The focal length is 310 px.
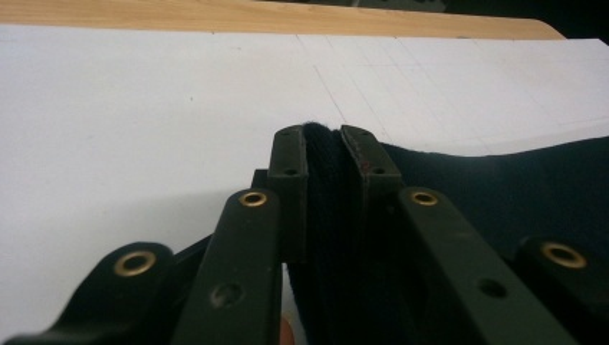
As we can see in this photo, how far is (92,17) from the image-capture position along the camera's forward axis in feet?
0.893

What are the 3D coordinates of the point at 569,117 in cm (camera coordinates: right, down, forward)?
(28.8, -6.1, 33.6)

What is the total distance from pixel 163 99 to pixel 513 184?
0.258 meters

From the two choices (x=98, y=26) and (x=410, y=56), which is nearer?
(x=98, y=26)

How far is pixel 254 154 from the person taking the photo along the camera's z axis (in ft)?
0.659

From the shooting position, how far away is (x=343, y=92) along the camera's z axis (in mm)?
261

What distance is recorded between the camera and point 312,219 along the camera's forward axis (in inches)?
3.80

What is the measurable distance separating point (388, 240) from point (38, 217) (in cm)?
16.3

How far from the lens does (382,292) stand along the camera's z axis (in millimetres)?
89

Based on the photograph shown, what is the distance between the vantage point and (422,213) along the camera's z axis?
7.2 centimetres

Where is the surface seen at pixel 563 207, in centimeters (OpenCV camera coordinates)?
(19.2, 2.6, 22.9)

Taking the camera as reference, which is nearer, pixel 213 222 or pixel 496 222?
pixel 213 222

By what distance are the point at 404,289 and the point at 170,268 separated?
0.053 metres

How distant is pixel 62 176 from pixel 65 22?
0.177 metres

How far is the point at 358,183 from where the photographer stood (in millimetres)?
91

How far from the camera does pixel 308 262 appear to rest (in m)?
0.093

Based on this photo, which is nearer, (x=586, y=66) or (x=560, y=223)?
(x=560, y=223)

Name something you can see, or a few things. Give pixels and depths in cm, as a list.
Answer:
- dark cloth (504, 189): 22.7 cm
